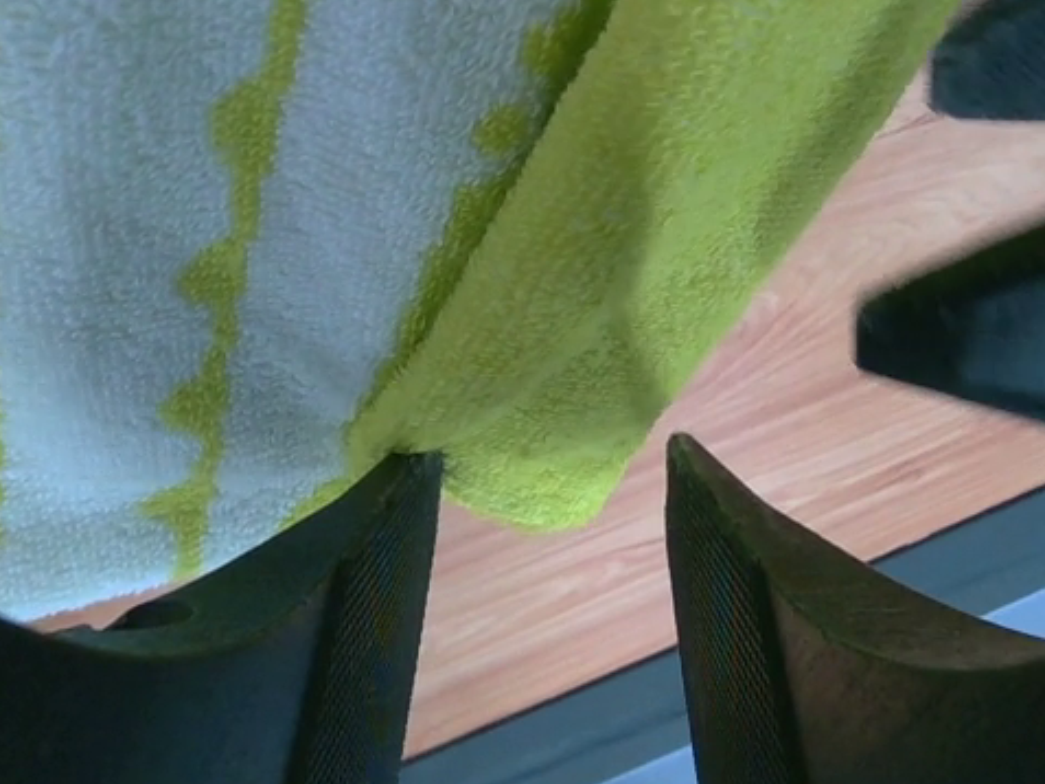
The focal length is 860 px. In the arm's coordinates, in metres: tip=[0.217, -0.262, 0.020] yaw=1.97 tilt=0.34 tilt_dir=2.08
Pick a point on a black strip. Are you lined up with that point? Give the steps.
Black strip: at (544, 756)
Spot straight below the gripper: (549, 454)
Error right in the image ≈ 0.004 m
Error up in the image ≈ -0.225 m
Image right, in the arm's axes = (cos(yaw), sin(yaw)) = (cos(1.97), sin(1.97)) = (-0.389, 0.921)
Image up, in the arm's axes = (-sin(yaw), cos(yaw)) = (-0.921, -0.389)
Move = error right × image right + error up × image up = 0.004 × (-0.389, 0.921) + (-0.225) × (-0.921, -0.389) = (0.206, 0.091) m
Target = tip + move = (0.217, -0.262) + (0.206, 0.091) = (0.423, -0.171) m
Distance to move = √(0.206² + 0.091²) = 0.225 m
Lined up (within 0.02 m)? 0.225 ≥ 0.02, so no
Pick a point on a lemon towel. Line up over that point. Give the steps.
Lemon towel: at (294, 143)
Spot straight below the gripper: (549, 454)
Error right in the image ≈ -0.029 m
Error up in the image ≈ 0.069 m
Image right, in the arm's axes = (cos(yaw), sin(yaw)) = (cos(1.97), sin(1.97)) = (-0.389, 0.921)
Image up, in the arm's axes = (-sin(yaw), cos(yaw)) = (-0.921, -0.389)
Move = error right × image right + error up × image up = -0.029 × (-0.389, 0.921) + 0.069 × (-0.921, -0.389) = (-0.052, -0.054) m
Target = tip + move = (0.217, -0.262) + (-0.052, -0.054) = (0.165, -0.316) m
Distance to move = √((-0.052)² + (-0.054)²) = 0.075 m
Lined up before moving (within 0.02 m)? 0.075 ≥ 0.02, so no
